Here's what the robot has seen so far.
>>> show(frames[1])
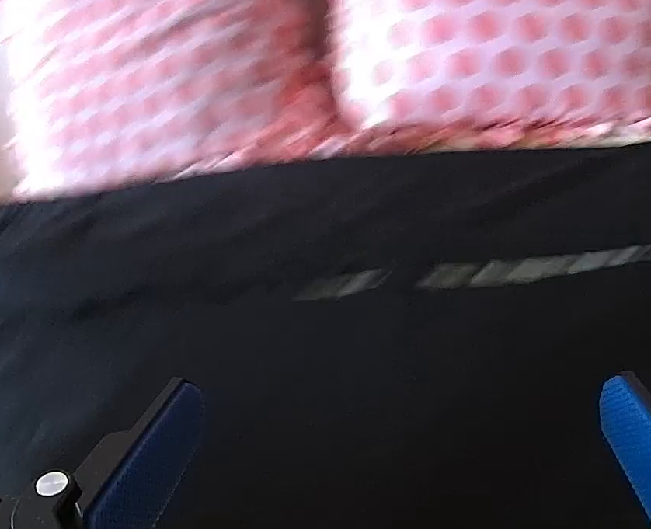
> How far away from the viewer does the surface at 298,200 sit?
roughly 39.5 centimeters
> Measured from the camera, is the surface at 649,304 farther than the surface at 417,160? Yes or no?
no
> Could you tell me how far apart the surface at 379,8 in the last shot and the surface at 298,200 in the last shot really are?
roughly 22.3 centimeters
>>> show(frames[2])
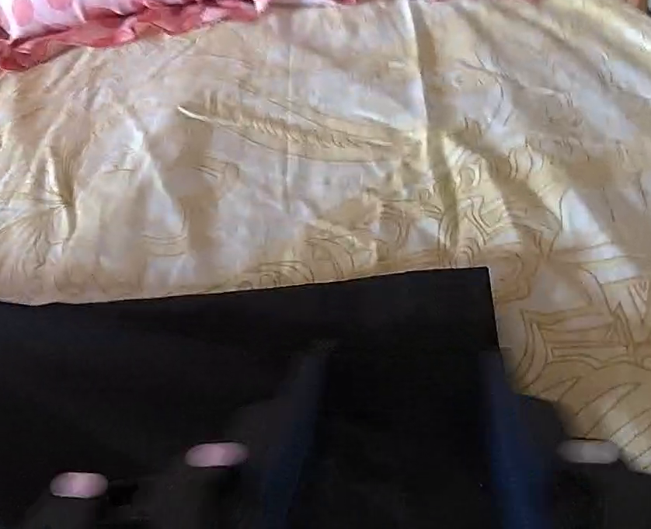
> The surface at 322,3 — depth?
roughly 27.3 centimeters
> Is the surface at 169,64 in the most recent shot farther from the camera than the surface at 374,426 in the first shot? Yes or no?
yes
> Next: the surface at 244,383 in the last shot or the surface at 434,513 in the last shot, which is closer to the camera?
the surface at 434,513 in the last shot
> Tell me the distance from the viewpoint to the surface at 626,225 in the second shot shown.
roughly 14.4 centimeters
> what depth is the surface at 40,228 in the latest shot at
roughly 18.6 centimeters
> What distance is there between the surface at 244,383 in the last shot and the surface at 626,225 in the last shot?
roughly 13.6 centimeters
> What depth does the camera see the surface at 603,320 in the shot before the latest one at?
roughly 22.2 centimeters
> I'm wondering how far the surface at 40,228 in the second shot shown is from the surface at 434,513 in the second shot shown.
roughly 19.0 centimeters
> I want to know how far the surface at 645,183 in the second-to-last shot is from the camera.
roughly 31.5 centimeters
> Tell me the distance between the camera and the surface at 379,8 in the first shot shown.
roughly 43.6 centimeters
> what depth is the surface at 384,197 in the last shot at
roughly 16.8 centimeters
